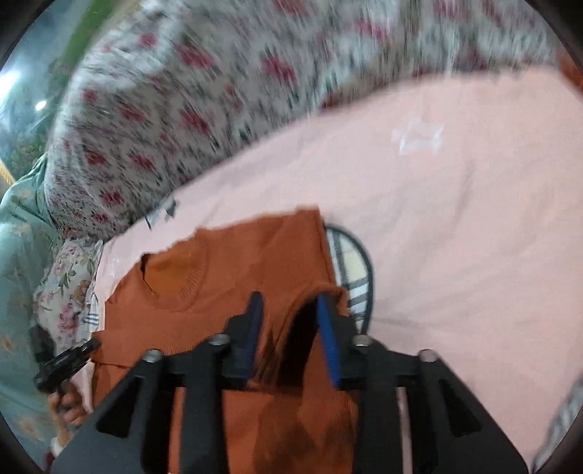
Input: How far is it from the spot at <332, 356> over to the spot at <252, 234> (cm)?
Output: 15.4 cm
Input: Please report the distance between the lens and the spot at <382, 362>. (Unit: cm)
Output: 6.6 cm
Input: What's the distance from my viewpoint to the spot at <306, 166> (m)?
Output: 0.236 m
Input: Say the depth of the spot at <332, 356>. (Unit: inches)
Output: 3.1 in
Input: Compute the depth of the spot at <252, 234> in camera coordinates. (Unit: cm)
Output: 21.4 cm
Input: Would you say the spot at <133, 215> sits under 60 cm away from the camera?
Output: yep
